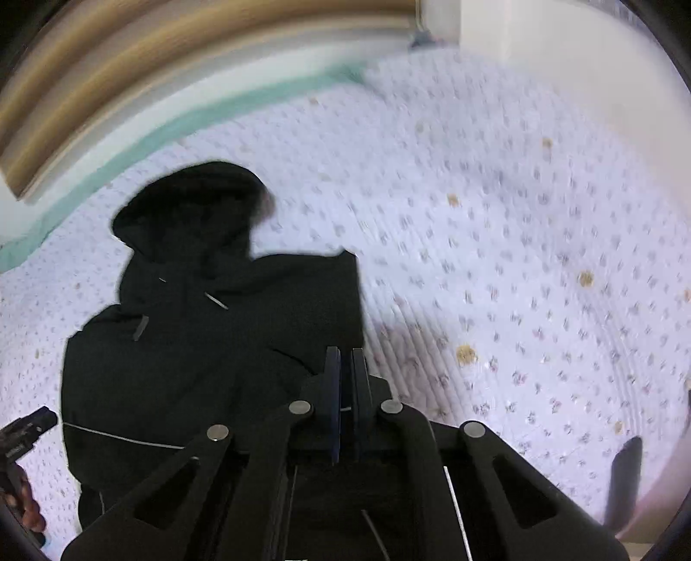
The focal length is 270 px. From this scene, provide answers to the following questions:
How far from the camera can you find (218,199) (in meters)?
0.32

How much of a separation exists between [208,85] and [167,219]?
0.44 meters

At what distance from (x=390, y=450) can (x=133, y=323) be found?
0.37m

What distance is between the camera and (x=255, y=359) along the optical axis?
0.25 meters

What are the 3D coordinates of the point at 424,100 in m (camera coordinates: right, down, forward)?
(0.161, -0.373, 0.409)

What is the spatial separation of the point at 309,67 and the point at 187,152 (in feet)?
1.25

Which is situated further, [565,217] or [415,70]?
[415,70]

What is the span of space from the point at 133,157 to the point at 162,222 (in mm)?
444

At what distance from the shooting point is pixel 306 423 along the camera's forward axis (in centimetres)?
7.5

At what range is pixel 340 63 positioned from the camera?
513mm

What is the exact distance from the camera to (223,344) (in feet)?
0.85

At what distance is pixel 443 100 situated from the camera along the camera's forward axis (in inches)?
15.10

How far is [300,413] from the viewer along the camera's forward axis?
0.08 meters

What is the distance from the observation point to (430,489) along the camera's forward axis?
45 millimetres

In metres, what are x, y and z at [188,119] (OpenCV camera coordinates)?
(-0.414, -0.454, 0.508)

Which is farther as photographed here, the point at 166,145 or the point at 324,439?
the point at 166,145

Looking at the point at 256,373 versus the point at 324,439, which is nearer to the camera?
the point at 324,439
